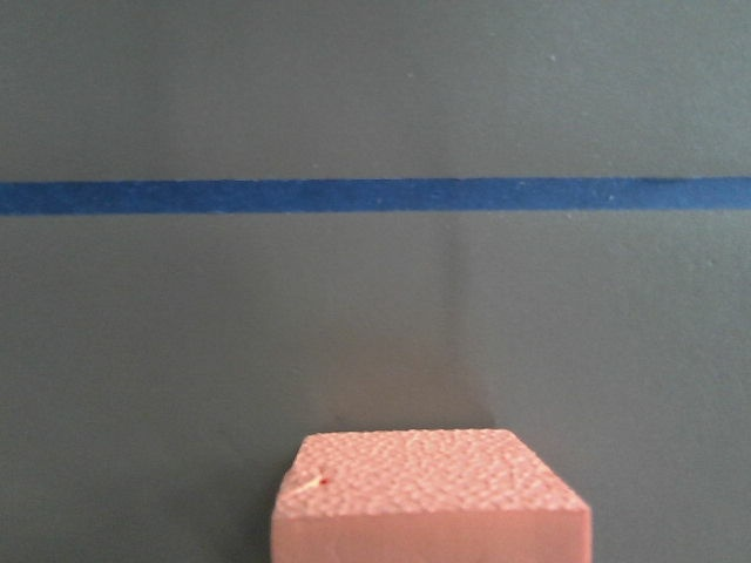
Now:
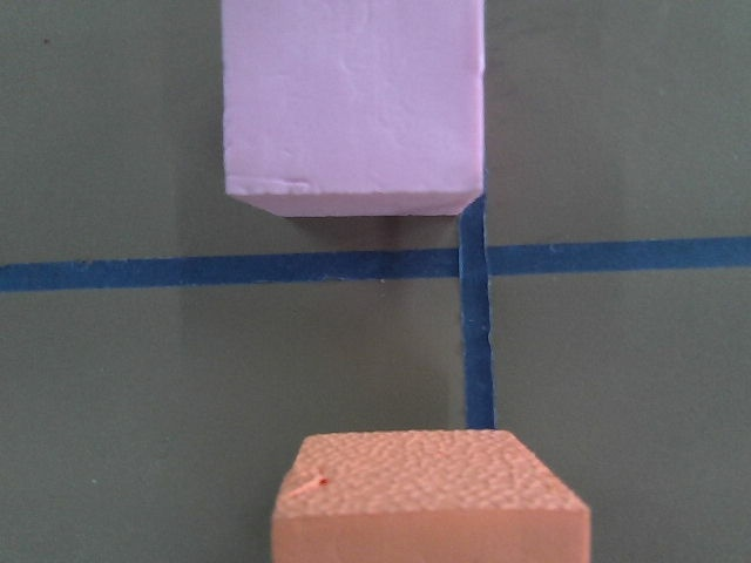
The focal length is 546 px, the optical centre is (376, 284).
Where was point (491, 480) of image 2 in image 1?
moved
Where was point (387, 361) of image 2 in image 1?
out of view
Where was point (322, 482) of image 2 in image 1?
moved
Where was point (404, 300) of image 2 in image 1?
out of view
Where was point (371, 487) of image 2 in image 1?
moved
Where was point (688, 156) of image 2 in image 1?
out of view
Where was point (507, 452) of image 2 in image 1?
moved
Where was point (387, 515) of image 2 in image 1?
moved
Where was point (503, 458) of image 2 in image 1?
moved
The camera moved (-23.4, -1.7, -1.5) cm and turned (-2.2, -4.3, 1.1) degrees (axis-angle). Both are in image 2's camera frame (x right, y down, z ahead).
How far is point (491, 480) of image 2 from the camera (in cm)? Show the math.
Match in image 1: it moved, so can't triangulate
Estimated depth ≈ 11.5 cm
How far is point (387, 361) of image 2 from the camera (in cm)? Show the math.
Match in image 1: out of view, so can't triangulate
Estimated depth ≈ 18.6 cm
